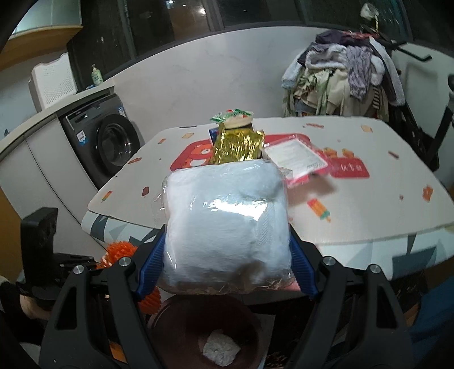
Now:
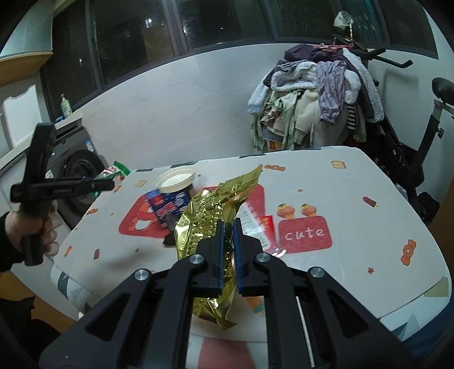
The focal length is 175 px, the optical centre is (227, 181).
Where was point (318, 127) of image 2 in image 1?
[347, 101]
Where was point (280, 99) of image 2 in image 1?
[314, 75]
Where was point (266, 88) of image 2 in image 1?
[299, 65]
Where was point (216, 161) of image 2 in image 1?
[260, 119]
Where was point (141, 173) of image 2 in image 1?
[184, 128]
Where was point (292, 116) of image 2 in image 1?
[324, 91]
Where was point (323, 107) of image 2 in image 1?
[352, 84]
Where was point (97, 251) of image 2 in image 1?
[146, 188]
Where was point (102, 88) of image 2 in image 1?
[136, 58]
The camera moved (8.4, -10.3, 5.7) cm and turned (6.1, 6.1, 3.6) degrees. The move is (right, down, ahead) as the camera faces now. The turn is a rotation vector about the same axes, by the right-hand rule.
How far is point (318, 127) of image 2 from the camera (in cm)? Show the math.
In image 1: (347, 101)
Lens distortion: too large to triangulate
Estimated depth ~ 63.5 cm
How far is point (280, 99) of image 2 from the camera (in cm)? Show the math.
In image 1: (314, 75)
Lens distortion: too large to triangulate
Estimated depth ~ 73.9 cm
